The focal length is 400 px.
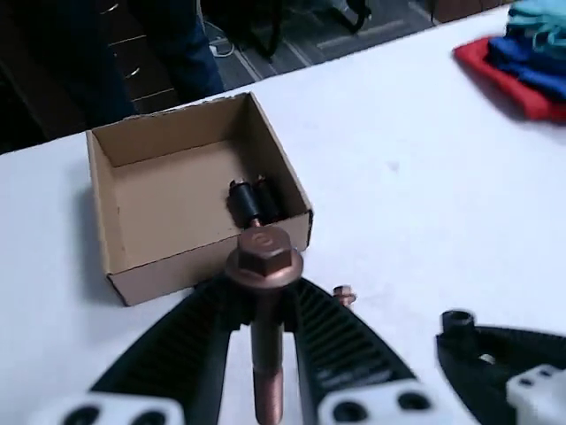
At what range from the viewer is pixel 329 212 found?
370 mm

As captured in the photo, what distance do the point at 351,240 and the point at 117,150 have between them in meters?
0.250

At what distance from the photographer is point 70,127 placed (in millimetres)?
1341

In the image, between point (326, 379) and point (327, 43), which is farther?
point (327, 43)

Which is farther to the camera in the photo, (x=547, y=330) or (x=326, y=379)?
(x=547, y=330)

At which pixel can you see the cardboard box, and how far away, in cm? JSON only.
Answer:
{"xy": [182, 261], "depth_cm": 29.5}

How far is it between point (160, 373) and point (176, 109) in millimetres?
351

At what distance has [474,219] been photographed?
362mm

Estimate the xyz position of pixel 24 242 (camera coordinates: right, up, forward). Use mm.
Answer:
(-231, -27, 357)

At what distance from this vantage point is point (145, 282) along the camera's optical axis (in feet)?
0.979

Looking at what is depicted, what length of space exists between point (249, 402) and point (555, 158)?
0.372 m

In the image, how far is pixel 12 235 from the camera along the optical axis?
36.2cm

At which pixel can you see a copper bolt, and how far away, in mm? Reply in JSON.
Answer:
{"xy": [263, 261], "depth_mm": 118}

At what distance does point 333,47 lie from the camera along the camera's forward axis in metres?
1.864

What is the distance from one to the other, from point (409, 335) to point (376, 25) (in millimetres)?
1993

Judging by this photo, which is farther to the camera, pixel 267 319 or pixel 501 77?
pixel 501 77

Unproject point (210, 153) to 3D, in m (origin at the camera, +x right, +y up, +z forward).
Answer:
(-0.077, 0.061, 0.419)

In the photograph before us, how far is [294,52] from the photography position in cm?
184.3

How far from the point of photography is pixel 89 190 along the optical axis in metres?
0.394
